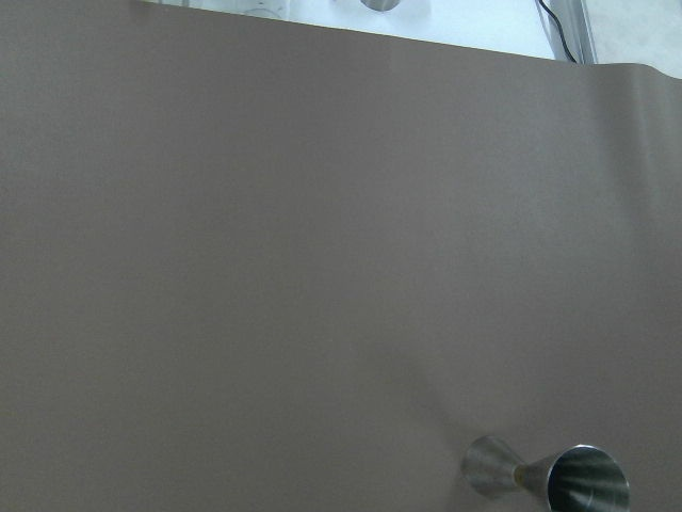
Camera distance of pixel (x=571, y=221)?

It's about 42.3 cm away.

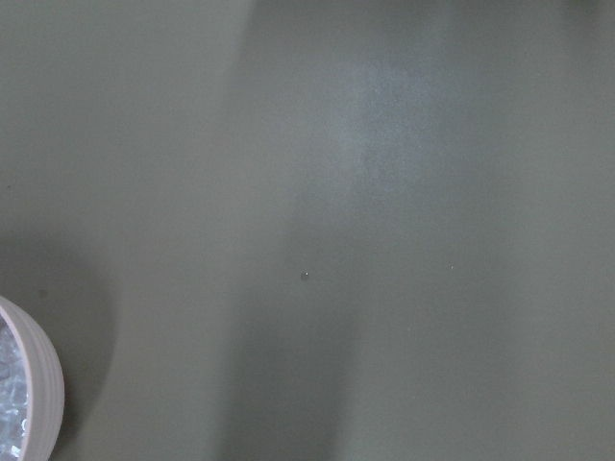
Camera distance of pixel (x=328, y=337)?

It's about 36.9 cm away.

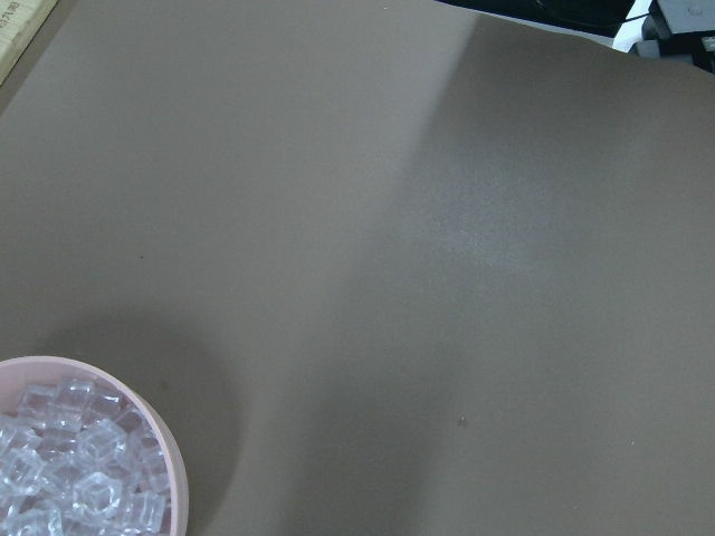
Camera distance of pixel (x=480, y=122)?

It's about 47.1 cm away.

